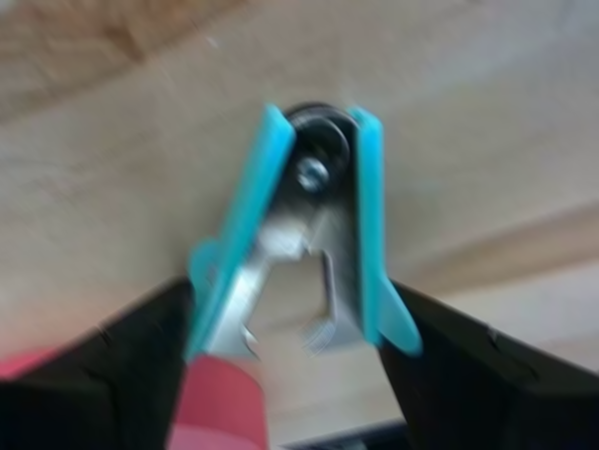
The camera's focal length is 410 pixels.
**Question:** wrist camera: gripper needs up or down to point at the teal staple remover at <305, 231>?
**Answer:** up

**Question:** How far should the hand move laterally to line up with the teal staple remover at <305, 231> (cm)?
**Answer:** 0.3 to the right

